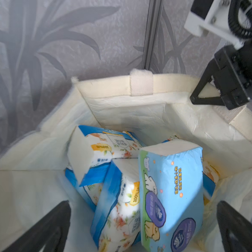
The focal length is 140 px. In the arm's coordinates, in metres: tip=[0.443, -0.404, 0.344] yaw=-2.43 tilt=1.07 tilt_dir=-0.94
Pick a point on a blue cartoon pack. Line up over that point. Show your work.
Blue cartoon pack: pixel (171, 196)
Where the gripper would land: (130, 222)
Offset right in the image ~ 0.046 m
Offset up in the image ~ 0.024 m
Image right, in the arm's axes = (cos(yaw), sin(yaw)) = (cos(-2.43), sin(-2.43)) = (-0.757, -0.653)
Image up, in the arm's axes = (-sin(yaw), cos(yaw)) = (0.653, -0.757)
Move = offset right * image right + offset up * image up = 0.046 * (-0.757, -0.653) + 0.024 * (0.653, -0.757) = (-0.019, -0.048) m
Target = tip + move = (0.443, -0.404) + (-0.019, -0.048) = (0.424, -0.452) m
Distance to move = sqrt((-0.019)**2 + (-0.048)**2) = 0.052 m
Lined up already (within 0.02 m)? 0.052 >= 0.02, so no
